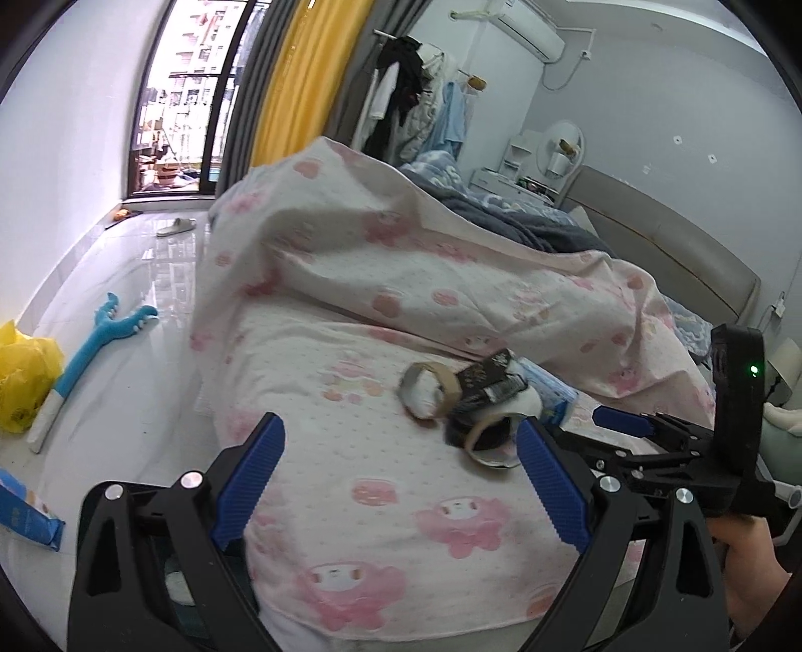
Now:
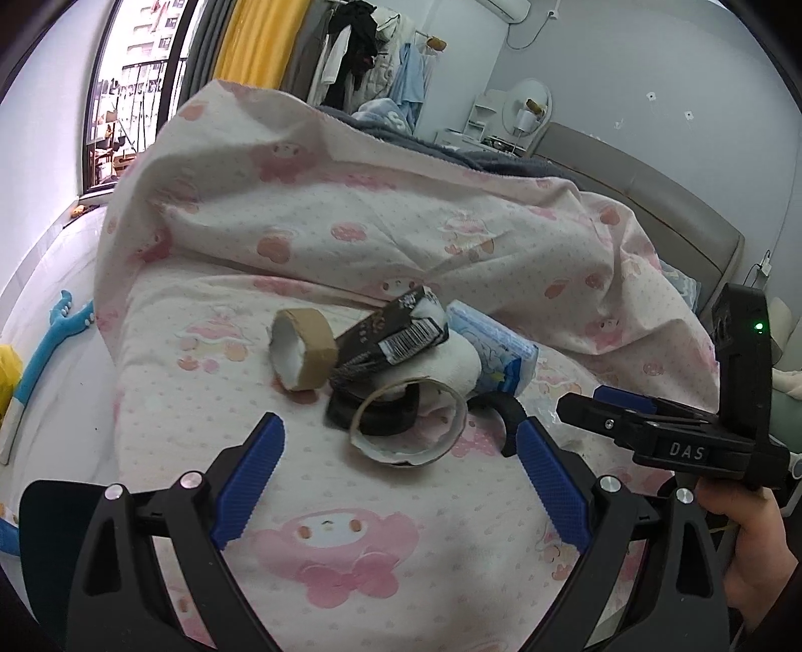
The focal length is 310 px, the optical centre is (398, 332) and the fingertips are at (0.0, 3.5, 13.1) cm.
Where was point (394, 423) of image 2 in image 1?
[493, 441]
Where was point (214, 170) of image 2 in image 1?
[330, 228]
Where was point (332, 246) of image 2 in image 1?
[433, 308]
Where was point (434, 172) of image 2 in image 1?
[506, 249]
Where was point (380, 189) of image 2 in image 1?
[465, 261]
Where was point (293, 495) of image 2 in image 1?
[435, 487]
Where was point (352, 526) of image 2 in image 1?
[471, 506]
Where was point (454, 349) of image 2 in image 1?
[528, 394]
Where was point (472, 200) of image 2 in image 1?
[532, 273]
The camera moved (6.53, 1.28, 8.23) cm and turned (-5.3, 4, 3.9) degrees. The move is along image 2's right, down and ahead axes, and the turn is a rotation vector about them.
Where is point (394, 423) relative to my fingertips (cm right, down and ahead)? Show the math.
Match in image 1: (493, 441)
Lens distortion: too large to triangulate
Depth by eye ≈ 15.8 cm
Right of the camera ≈ -0.2 cm
Down from the camera ≈ 4.8 cm
Offset = (right, down, depth) − fingertips = (-0.2, 4.8, 15.8) − (0.0, 3.5, 13.1) = (-0.2, 1.3, 2.7) cm
Between the fingers? no
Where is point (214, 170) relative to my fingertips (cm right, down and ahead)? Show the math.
Match in image 1: (330, 228)
Lens distortion: too large to triangulate
Depth by eye ≈ 21.8 cm
Right of the camera ≈ -16.9 cm
Down from the camera ≈ -14.9 cm
Offset = (right, down, depth) − fingertips = (-16.9, -14.9, 21.8) − (0.0, 3.5, 13.1) = (-16.9, -18.4, 8.7) cm
Between the fingers? no
